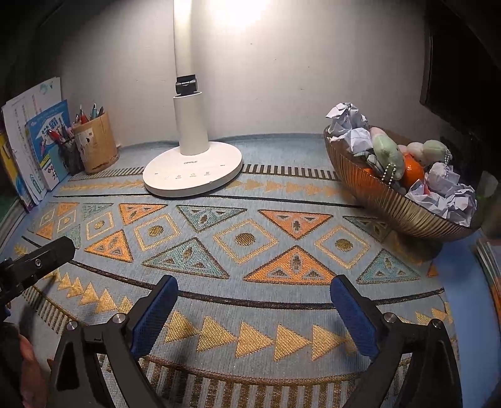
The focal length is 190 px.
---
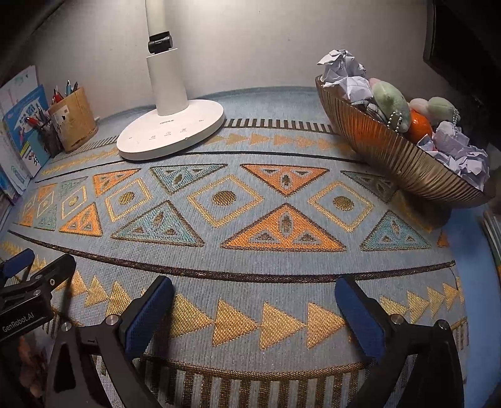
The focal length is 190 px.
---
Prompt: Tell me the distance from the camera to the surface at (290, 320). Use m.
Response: 0.099 m.

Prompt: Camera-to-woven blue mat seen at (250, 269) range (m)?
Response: 0.119 m.

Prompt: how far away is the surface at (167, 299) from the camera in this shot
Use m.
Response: 0.099 m.

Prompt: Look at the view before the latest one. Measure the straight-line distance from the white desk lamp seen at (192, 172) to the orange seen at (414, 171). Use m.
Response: 0.283 m.

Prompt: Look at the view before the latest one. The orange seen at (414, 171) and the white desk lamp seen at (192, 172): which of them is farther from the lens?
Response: The white desk lamp.

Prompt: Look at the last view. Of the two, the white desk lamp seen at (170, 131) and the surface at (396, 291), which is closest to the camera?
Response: The surface at (396, 291).

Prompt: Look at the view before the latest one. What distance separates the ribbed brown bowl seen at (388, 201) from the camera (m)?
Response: 0.138 m.

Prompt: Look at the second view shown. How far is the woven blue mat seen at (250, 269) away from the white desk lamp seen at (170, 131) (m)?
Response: 0.185 m.

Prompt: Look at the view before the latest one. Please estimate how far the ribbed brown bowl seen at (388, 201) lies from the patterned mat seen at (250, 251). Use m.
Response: 0.134 m.

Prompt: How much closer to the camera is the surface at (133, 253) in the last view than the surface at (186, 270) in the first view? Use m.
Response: 0.036 m.

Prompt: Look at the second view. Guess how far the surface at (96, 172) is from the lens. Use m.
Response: 0.190 m.

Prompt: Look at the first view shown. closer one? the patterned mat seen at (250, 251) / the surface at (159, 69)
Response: The patterned mat seen at (250, 251).

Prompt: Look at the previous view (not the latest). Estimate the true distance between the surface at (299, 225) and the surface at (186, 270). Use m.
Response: 0.122 m.

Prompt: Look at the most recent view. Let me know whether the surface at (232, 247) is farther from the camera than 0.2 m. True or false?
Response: False.

